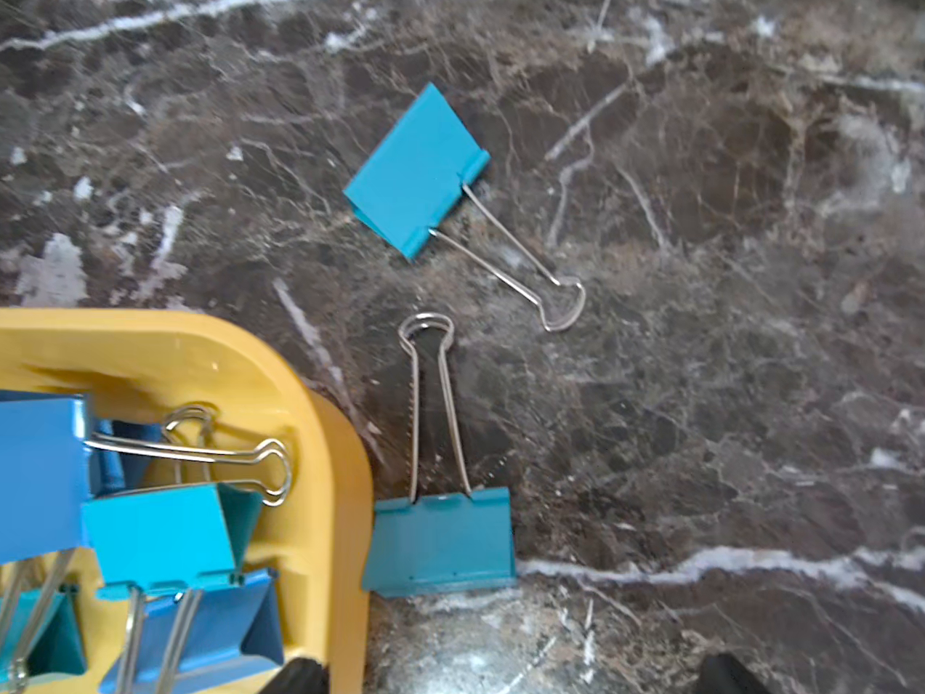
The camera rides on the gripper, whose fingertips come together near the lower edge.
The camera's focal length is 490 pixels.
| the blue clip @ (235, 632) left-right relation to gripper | Left. |
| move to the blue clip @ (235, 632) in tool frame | 8.8 cm left, 4.4 cm down, 4.8 cm forward. |
